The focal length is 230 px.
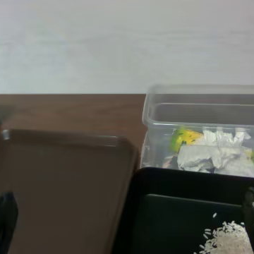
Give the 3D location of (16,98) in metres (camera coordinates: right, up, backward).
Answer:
(-0.306, 0.079, -0.629)

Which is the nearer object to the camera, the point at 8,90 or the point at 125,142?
the point at 125,142

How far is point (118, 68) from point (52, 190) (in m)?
0.373

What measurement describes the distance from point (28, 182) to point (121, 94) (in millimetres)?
348

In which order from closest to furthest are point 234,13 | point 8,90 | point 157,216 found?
point 157,216 → point 234,13 → point 8,90

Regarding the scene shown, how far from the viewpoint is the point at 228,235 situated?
10.16 inches

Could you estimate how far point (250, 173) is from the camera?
0.997 feet

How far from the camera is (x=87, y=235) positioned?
0.266 m

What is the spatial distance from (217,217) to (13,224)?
0.252 m

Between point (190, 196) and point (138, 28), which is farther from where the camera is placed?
point (138, 28)

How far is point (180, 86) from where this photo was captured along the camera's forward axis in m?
0.604

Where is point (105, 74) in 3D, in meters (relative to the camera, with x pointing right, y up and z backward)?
(-0.057, 0.140, -0.608)

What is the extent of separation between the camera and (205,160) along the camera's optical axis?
323 millimetres

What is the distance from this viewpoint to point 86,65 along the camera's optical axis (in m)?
0.601

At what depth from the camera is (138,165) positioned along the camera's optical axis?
14.50 inches

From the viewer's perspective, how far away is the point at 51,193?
0.324m

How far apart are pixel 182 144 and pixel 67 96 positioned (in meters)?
0.378

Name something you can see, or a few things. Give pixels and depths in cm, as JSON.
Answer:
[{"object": "paper", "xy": [215, 151], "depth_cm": 32.7}]
